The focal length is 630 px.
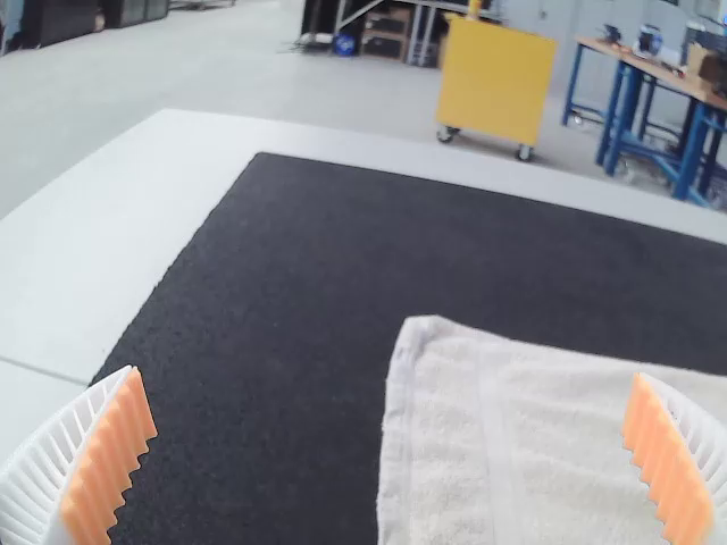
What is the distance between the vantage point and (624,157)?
460.1cm

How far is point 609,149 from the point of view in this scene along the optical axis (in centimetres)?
451.3

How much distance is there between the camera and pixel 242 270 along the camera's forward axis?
554 mm

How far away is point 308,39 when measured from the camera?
274.61 inches

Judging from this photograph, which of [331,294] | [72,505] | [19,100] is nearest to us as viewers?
[72,505]

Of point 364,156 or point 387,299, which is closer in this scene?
point 387,299

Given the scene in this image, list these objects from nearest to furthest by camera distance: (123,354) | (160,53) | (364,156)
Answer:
(123,354), (364,156), (160,53)

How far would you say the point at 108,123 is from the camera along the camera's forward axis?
139.14 inches

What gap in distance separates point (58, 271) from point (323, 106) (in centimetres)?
414.3

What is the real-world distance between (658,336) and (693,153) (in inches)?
109.44

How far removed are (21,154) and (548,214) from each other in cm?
319.6

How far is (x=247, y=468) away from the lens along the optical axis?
0.350 m

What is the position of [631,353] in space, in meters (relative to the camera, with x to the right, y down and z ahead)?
(0.221, 0.064, 0.539)

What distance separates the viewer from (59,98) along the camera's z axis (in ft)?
13.086

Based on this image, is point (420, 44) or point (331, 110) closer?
point (331, 110)

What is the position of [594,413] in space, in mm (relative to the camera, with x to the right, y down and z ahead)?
(155, 100, 450)

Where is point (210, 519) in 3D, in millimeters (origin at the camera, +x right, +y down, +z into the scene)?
(-99, 129, 309)

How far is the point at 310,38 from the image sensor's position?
6.928 meters

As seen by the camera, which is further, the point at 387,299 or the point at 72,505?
the point at 387,299

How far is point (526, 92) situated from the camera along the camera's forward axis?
388.3 centimetres

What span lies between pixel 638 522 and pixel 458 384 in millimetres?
176

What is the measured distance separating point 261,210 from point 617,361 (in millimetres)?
408

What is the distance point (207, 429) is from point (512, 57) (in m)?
3.867
